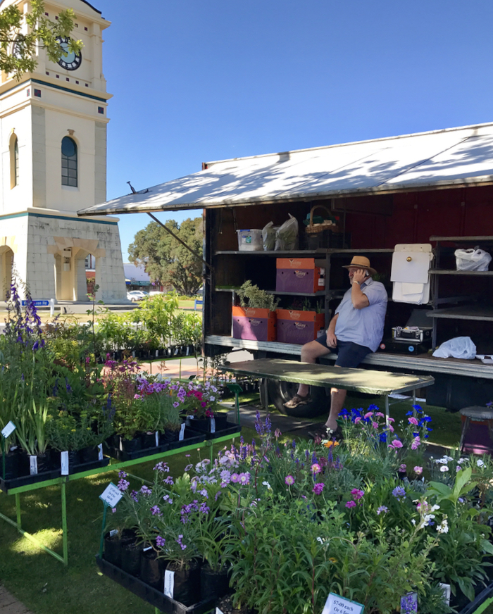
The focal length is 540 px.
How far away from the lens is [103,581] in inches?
125

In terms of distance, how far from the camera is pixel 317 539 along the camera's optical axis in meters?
2.08

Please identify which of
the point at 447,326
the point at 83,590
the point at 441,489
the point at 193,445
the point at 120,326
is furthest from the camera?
the point at 120,326

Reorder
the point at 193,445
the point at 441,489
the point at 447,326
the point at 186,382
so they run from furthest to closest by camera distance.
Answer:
1. the point at 447,326
2. the point at 186,382
3. the point at 193,445
4. the point at 441,489

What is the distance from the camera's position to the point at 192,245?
155 ft

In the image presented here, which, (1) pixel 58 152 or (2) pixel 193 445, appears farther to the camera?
(1) pixel 58 152

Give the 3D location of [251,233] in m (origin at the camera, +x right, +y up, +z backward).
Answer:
(0.06, 1.01, -7.38)

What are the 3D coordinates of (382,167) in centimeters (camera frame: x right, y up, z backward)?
(145, 148, -572)

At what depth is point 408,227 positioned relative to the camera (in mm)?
7656

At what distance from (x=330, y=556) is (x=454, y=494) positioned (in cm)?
68

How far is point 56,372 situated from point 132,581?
252 centimetres

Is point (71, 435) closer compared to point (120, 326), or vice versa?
point (71, 435)

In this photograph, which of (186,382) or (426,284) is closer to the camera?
(186,382)

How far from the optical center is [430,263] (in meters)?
5.97

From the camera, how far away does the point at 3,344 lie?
4727mm

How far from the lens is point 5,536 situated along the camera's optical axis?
3781 millimetres

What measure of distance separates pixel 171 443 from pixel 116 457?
392 millimetres

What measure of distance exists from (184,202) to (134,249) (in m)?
53.3

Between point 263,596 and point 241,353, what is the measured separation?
10515 mm

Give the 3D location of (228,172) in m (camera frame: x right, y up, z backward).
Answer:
(-0.27, 2.02, -8.07)

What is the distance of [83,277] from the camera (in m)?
30.2

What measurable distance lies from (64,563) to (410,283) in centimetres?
448

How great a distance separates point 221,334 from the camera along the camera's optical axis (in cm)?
779
